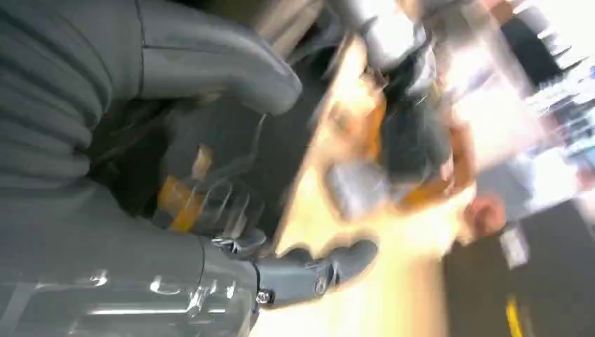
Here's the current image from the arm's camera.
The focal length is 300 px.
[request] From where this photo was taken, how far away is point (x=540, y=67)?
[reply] Approximately 2.10 m.
